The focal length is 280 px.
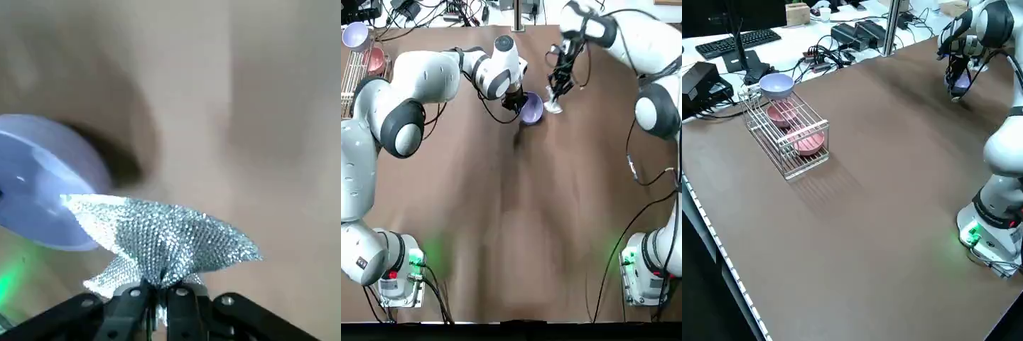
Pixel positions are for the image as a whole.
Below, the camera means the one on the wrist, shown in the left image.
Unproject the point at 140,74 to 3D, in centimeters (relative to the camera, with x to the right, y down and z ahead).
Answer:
(-2.0, -6.5, 18.8)

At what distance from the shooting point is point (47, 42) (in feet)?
0.633

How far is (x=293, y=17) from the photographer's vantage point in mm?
142

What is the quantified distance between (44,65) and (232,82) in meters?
0.137

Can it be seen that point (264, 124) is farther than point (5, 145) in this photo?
No

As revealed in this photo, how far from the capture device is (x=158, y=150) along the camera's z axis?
0.745 ft

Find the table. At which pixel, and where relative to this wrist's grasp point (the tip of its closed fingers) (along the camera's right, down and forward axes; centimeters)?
(238,107), offset (4.8, -9.8, 2.8)

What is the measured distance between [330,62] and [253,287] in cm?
26.6

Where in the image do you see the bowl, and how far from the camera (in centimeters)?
[39, 177], 26.8 centimeters

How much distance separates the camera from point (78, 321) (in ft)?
0.312

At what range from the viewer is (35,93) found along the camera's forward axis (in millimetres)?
225

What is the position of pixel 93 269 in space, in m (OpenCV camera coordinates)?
(-0.114, 0.146, 0.411)

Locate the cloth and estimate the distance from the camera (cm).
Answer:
[166,238], 11.8 cm

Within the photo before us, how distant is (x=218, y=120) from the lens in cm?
19.4

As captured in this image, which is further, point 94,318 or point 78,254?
point 78,254

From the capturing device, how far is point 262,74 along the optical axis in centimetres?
16.6

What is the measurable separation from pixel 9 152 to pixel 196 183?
6.55 inches

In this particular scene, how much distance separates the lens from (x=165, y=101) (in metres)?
0.196

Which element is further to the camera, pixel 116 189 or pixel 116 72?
pixel 116 189

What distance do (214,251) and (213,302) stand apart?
21mm
